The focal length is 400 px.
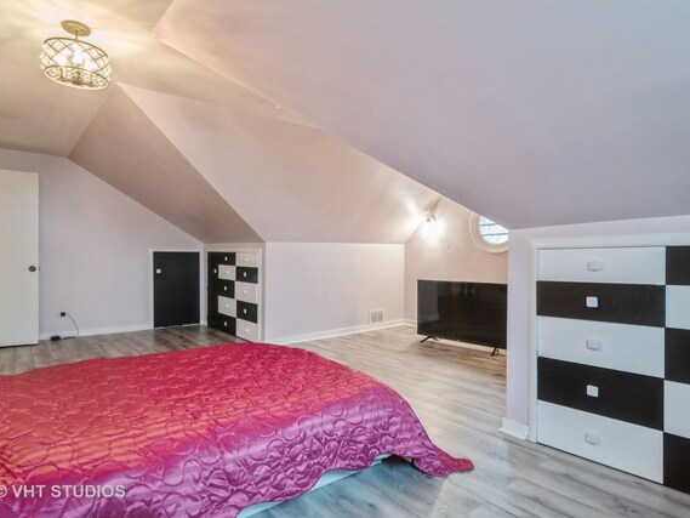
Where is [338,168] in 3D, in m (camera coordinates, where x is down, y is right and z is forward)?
(-1.05, -0.07, 4.60)

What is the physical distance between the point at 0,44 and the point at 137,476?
2.82m

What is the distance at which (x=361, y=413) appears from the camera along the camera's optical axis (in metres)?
2.02

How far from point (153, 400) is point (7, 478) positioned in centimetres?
65

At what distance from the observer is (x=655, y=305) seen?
2146mm

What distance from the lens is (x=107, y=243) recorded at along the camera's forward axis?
588 cm

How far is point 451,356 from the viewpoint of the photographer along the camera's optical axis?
15.6ft

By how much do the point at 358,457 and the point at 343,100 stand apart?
178cm

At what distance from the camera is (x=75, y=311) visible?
18.5 feet

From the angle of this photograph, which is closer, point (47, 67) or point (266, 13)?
point (266, 13)

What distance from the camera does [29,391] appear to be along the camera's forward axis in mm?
1911

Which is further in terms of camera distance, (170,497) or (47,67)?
(47,67)

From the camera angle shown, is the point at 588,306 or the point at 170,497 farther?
the point at 588,306

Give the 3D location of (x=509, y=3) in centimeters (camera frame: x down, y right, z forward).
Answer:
(-75, 48, 118)

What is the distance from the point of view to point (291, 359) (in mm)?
2621

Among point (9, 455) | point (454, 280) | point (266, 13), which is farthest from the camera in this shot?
point (454, 280)

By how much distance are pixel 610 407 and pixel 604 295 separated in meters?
0.63

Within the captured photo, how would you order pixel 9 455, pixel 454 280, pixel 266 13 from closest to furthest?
pixel 9 455, pixel 266 13, pixel 454 280

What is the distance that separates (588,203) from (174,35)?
2.39 metres

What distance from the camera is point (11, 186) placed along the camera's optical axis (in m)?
4.84

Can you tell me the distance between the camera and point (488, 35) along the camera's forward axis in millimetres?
1320

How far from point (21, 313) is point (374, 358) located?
4.42 metres

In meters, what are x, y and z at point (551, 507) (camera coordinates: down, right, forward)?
(1.18, 0.98, 1.90)
